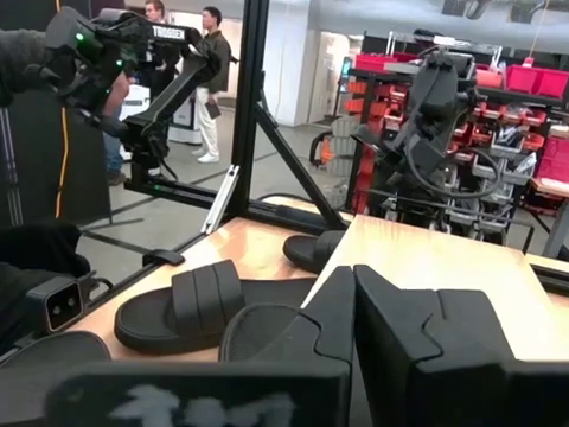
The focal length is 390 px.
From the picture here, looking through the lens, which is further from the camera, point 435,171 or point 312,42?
point 312,42

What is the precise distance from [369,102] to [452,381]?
249.9 centimetres

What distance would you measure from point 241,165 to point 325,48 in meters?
4.329

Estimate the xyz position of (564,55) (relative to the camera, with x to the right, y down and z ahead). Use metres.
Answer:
(2.706, -1.531, 3.500)

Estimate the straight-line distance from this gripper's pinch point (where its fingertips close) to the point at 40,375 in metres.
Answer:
0.316

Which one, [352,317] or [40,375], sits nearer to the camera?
[352,317]

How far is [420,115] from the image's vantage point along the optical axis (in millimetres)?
542

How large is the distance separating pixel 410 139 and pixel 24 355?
51.1 centimetres

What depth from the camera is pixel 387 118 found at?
2.188 metres

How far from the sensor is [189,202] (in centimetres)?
85.6

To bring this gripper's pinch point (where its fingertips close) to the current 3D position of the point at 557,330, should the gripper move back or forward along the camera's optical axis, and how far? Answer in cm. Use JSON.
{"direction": "forward", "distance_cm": 16.6}

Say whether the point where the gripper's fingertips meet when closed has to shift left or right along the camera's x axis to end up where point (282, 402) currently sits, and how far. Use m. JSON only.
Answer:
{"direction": "left", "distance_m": 0.019}

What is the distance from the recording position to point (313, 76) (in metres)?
4.702

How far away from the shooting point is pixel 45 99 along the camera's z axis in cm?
192.2

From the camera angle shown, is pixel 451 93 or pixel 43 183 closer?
pixel 451 93

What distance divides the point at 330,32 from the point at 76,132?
10.835 feet

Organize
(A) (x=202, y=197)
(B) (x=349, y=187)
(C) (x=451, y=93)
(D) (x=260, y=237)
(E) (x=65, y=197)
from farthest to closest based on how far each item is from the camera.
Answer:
(B) (x=349, y=187) → (E) (x=65, y=197) → (A) (x=202, y=197) → (D) (x=260, y=237) → (C) (x=451, y=93)

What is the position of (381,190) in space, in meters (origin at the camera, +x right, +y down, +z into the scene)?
(0.154, -0.037, 0.603)

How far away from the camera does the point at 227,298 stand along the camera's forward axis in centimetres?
42.3

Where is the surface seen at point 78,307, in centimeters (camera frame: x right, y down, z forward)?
(-23.0, 10.6, 45.1)

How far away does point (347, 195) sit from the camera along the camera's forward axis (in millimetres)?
2659

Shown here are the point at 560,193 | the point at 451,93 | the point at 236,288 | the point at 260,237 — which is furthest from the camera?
the point at 560,193

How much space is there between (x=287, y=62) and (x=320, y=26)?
56.1cm

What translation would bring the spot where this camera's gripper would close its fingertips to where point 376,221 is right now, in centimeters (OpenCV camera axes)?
(9.0, -1.0, 34.1)

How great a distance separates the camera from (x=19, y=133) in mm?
1852

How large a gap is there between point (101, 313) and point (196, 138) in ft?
10.995

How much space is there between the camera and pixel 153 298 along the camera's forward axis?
47.0 cm
